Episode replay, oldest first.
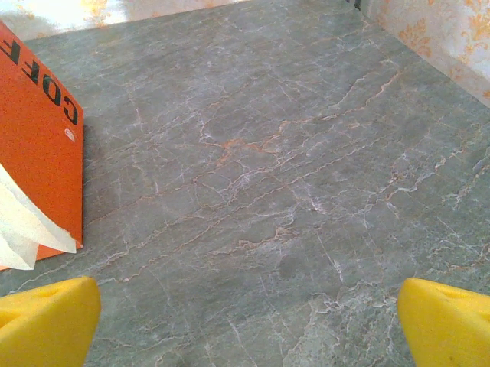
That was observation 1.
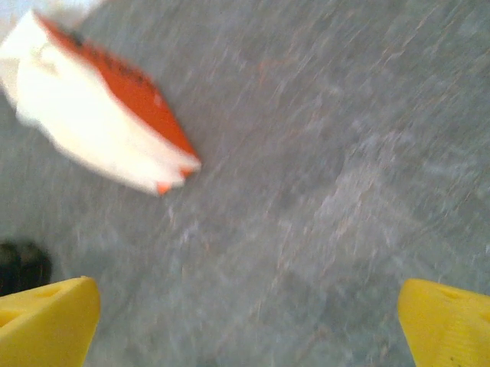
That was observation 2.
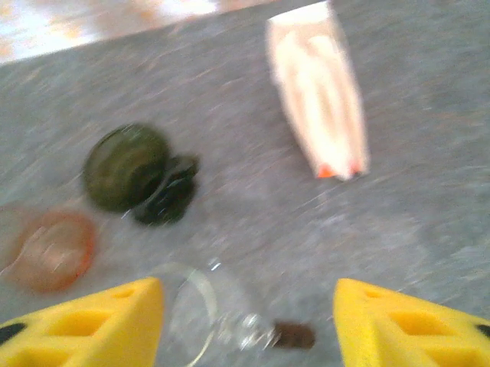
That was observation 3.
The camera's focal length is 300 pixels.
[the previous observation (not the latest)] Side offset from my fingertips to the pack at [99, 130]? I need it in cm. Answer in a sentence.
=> Centering the tool tip on the pack at [99, 130] calls for a sideways translation of 11.6 cm left.
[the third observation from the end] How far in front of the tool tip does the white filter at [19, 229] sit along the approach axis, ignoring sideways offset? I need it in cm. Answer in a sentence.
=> Measured along the approach axis, the fingertips are short of the white filter at [19, 229] by 5.2 cm.
